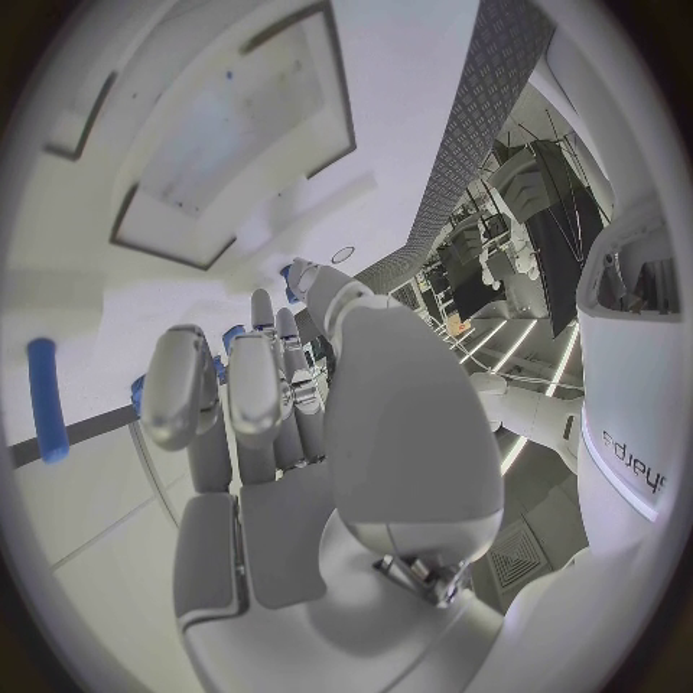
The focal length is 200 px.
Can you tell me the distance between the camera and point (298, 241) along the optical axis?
11.4 centimetres

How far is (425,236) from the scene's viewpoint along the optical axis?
256 mm

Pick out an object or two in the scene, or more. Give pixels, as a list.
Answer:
- blue peg (45, 400)

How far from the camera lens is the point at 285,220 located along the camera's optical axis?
0.09 meters

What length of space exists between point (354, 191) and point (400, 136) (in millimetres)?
36

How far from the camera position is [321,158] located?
51 mm

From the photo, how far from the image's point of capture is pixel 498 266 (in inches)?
77.15

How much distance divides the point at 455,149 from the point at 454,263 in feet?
9.94

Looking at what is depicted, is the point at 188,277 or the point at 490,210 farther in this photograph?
the point at 490,210

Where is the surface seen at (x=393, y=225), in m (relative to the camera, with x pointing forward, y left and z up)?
(0.171, -0.051, 0.092)

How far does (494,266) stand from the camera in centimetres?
199.1

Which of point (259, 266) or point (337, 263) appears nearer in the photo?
point (259, 266)

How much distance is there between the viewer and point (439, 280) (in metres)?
3.08

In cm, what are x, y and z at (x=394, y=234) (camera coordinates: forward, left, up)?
(19.2, -5.9, 9.5)

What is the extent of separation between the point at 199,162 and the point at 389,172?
10.1 centimetres

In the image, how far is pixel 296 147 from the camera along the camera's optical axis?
45mm

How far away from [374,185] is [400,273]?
336 millimetres

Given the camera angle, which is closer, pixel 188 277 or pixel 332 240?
pixel 188 277
